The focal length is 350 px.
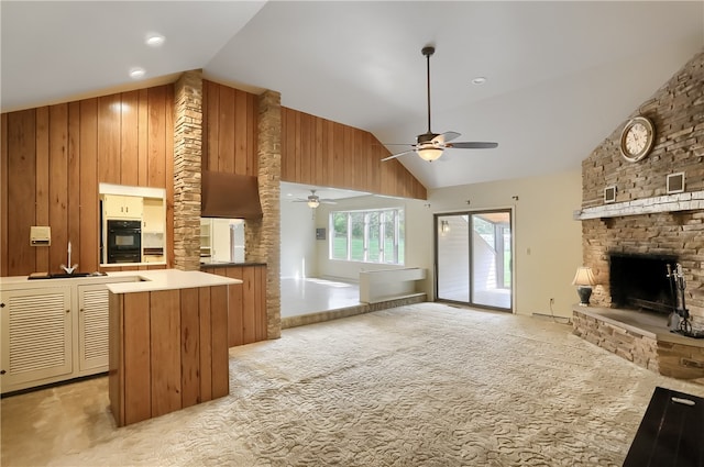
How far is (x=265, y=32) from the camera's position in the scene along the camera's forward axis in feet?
11.5

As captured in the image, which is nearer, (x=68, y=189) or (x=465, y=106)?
(x=68, y=189)

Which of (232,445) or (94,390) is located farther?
(94,390)

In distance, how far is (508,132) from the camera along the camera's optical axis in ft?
18.7

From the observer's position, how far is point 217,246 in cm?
787

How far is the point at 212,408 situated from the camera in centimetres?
301

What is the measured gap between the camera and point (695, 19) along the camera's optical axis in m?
3.22

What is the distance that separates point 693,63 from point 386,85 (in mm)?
3428

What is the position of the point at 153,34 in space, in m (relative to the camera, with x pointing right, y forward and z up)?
(-1.58, 2.76, 1.59)

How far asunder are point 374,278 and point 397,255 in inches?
116

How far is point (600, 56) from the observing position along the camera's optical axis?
12.7ft

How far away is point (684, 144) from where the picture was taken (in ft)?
13.0

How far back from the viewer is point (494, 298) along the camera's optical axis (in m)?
7.48

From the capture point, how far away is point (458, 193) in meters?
7.72

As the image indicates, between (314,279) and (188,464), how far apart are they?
936 cm

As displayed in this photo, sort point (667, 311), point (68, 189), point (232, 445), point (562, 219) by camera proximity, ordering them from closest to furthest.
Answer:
point (232, 445) → point (68, 189) → point (667, 311) → point (562, 219)

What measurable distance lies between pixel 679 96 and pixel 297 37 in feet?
14.4

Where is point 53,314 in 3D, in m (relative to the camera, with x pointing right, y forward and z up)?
(-2.90, 3.37, -0.79)

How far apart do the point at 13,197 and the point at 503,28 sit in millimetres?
5120

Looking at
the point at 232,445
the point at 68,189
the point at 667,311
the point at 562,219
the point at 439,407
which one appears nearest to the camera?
the point at 232,445

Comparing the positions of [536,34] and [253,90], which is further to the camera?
[253,90]

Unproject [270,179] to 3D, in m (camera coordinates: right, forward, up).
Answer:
(-1.20, 5.06, 0.79)

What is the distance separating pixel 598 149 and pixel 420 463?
5408 mm
